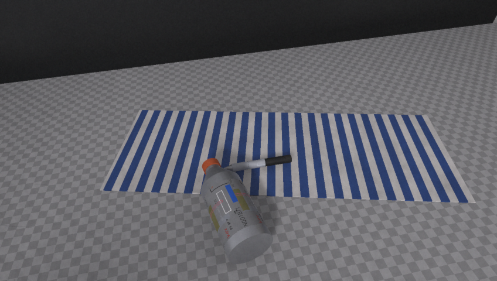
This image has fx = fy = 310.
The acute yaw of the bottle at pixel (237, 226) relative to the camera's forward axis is 23 deg.
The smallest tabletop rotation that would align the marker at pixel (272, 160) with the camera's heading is 80 deg.
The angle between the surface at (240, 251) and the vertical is 0 deg.
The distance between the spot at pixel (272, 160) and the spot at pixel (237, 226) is 7 inches.
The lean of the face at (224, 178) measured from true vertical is 82 deg.
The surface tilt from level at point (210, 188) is 38 deg.
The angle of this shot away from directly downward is 46 deg.
